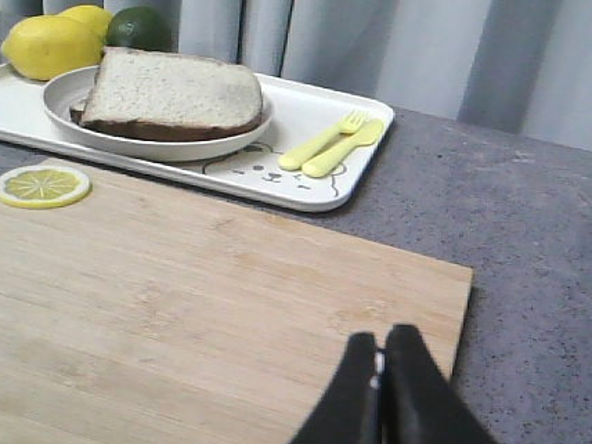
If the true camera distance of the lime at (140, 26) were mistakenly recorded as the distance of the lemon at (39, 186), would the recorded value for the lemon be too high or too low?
too high

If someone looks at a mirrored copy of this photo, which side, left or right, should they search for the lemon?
right

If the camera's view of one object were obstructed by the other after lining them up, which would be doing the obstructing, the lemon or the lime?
the lemon

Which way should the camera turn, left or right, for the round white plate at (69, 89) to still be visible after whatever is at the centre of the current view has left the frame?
left

